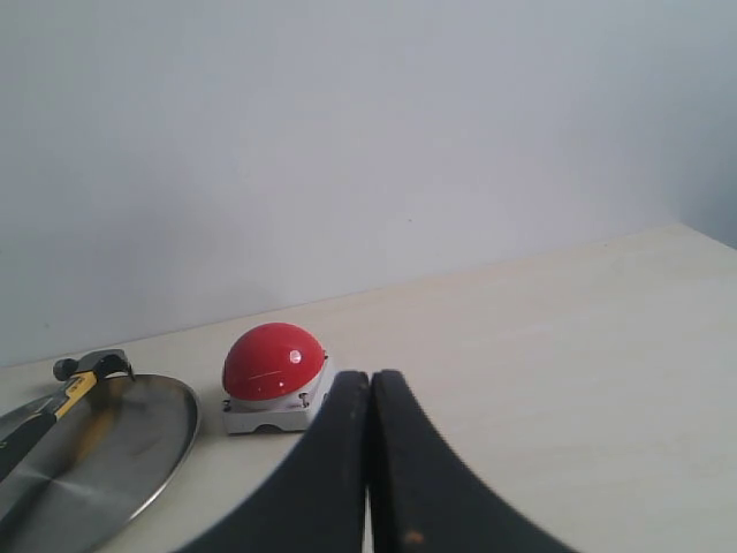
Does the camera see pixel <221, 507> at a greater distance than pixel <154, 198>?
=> nope
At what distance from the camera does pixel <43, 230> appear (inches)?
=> Pixel <43, 230> sits 25.8 in from the camera.
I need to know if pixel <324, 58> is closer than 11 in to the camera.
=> nope
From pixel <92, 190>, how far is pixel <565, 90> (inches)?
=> Pixel <565, 90> lies at a distance from pixel <92, 190> of about 21.3 in.
